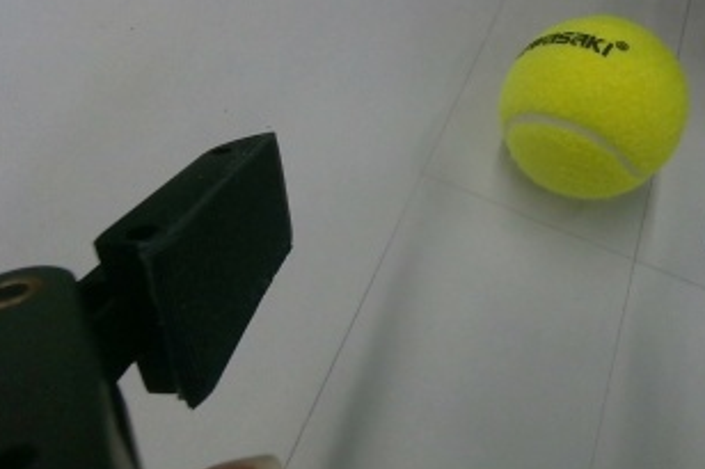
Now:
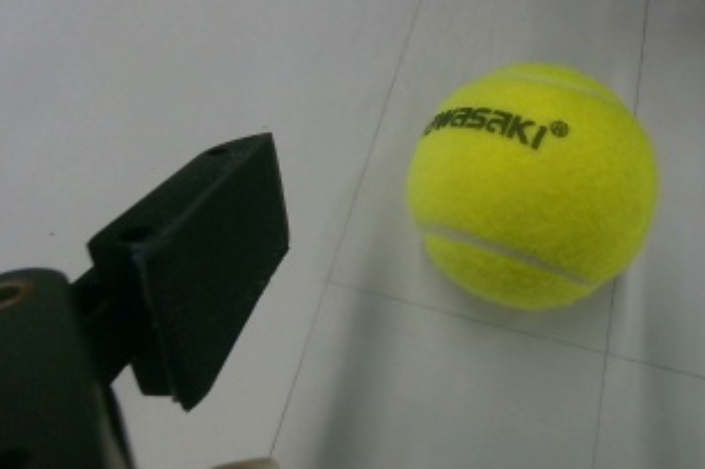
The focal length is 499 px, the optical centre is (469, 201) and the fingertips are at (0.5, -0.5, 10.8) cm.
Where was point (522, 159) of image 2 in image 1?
[595, 61]
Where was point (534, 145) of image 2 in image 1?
[604, 53]
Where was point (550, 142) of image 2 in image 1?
[615, 53]
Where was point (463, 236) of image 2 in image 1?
[545, 117]
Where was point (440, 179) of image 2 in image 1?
[532, 77]
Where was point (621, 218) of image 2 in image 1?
[660, 114]
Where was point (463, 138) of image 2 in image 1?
[552, 50]
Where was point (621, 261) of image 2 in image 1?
[657, 154]
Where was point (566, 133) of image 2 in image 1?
[627, 49]
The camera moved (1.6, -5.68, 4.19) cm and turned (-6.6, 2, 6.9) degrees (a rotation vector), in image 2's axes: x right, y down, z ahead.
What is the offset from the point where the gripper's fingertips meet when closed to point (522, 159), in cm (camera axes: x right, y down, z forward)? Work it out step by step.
Match in image 1: (595, 61)
Lens distortion: small
Corrected for the turn = (595, 61) rotated by (6.6, -2, -6.9) degrees = (560, -16)
Shift in y = -16 - 159 = -175 px
Pixels from centre = -16 - 201 = -217 px
Depth = (focal length × move down - pixels from centre × move ahead) / shift = (499 × (-5.68) - (-217) × 4.19) / (-175) = (-2834.32 - (-909.23)) / (-175) = -1925.09 / (-175) = 11.0 cm
Right of the camera = (x - centre x) × depth / focal length = (522 - 469) × 11.0 / 499 = 1.2 cm
Down from the camera = (y - centre y) × depth / focal length = (159 - 201) × 11.0 / 499 = -0.9 cm
Offset = (right, down, depth) - fingertips = (1.2, -0.9, 11.0) - (0.5, -0.5, 10.8) = (0.7, -0.4, 0.2) cm
Between the fingers? yes
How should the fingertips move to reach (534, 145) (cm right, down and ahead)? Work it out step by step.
Match in image 1: (604, 53)
Lens distortion: small
Corrected for the turn = (604, 53) rotated by (6.6, -2, -6.9) degrees = (568, -25)
Shift in y = -25 - 145 = -170 px
Pixels from centre = -25 - 201 = -226 px
Depth = (focal length × move down - pixels from centre × move ahead) / shift = (499 × (-5.68) - (-226) × 4.19) / (-170) = (-2834.32 - (-946.94)) / (-170) = -1887.38 / (-170) = 11.1 cm
Right of the camera = (x - centre x) × depth / focal length = (534 - 469) × 11.1 / 499 = 1.4 cm
Down from the camera = (y - centre y) × depth / focal length = (145 - 201) × 11.1 / 499 = -1.2 cm
Offset = (right, down, depth) - fingertips = (1.4, -1.2, 11.1) - (0.5, -0.5, 10.8) = (0.9, -0.7, 0.3) cm
Between the fingers? maybe
